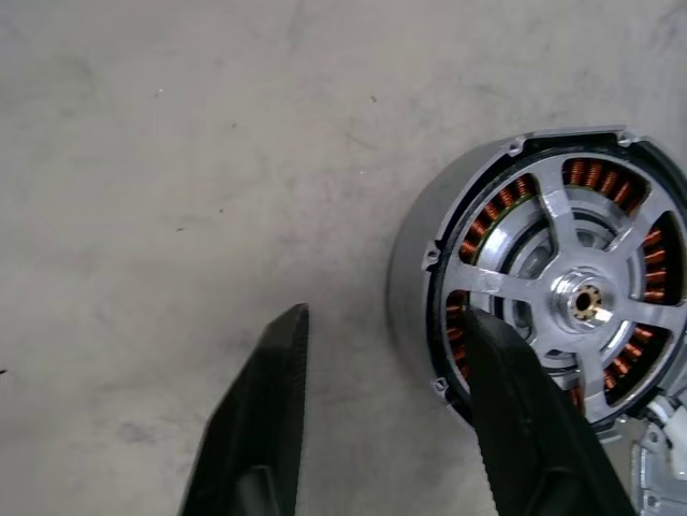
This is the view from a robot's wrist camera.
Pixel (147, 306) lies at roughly 9.9 cm from the camera.
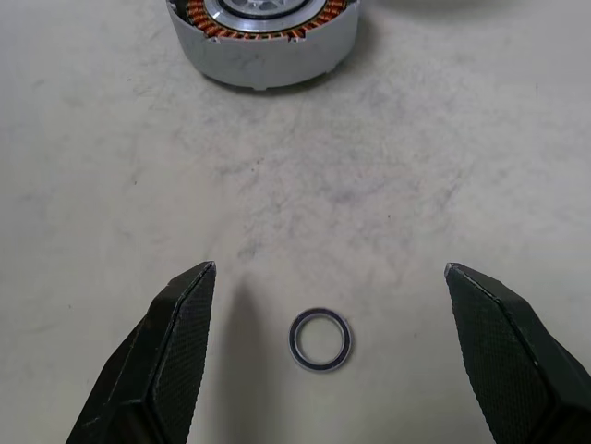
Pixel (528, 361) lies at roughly 6.5 cm from the camera.
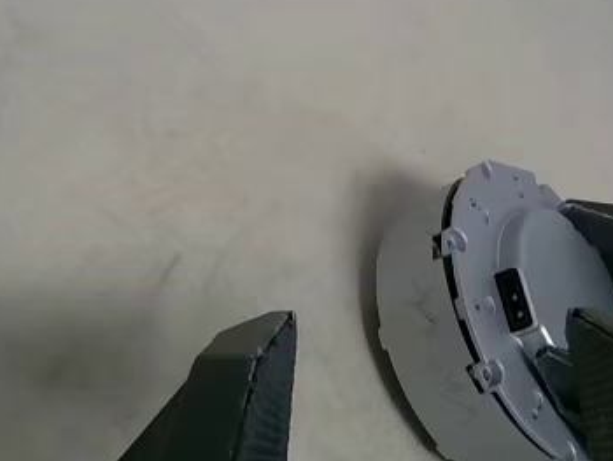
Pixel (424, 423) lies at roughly 17.6 cm from the camera.
